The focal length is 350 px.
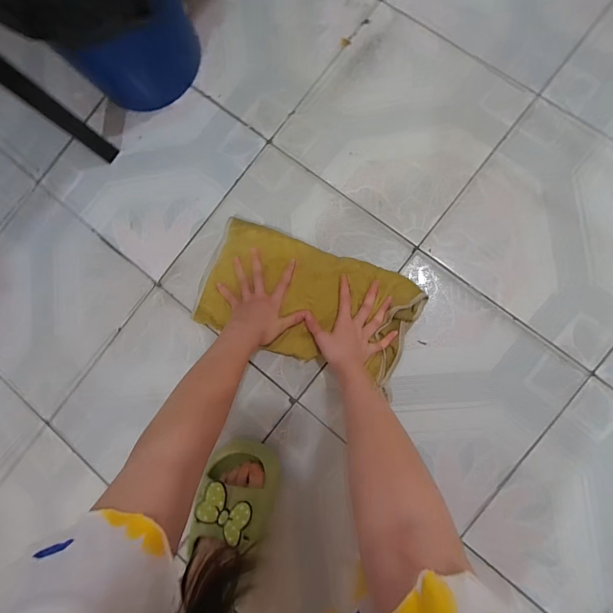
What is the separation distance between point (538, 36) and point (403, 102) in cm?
23.0

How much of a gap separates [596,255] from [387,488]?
0.491 meters

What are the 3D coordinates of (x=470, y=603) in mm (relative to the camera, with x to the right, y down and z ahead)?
(222, 404, 474)

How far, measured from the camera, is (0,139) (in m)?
0.667

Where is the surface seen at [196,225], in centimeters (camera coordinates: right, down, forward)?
(-18.7, -13.8, 59.2)

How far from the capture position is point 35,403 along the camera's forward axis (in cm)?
60.0

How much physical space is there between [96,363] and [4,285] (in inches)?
9.38

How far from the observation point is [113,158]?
24.21 inches

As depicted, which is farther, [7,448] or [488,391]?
[7,448]

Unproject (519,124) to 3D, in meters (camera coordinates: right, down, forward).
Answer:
(0.332, -0.283, 0.543)

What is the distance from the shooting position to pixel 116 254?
597 mm

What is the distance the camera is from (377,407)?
34.6 cm

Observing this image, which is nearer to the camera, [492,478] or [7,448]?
[492,478]

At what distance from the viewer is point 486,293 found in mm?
525

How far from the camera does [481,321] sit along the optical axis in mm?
522

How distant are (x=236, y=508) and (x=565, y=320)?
533mm

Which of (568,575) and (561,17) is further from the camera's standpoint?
(561,17)

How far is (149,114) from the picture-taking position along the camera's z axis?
2.061 ft

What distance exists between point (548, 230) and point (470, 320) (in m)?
0.181

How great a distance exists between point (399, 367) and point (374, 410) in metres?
0.193

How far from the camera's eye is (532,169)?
534mm
